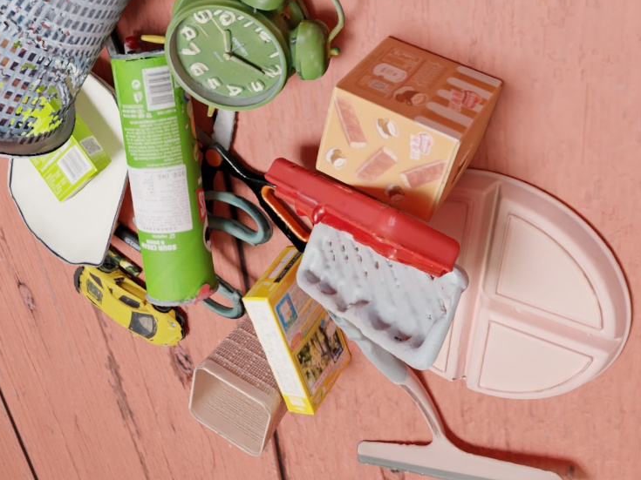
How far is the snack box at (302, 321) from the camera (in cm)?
77.6
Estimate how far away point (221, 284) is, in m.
0.80
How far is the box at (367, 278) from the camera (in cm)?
62.8
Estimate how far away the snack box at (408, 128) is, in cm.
58.7
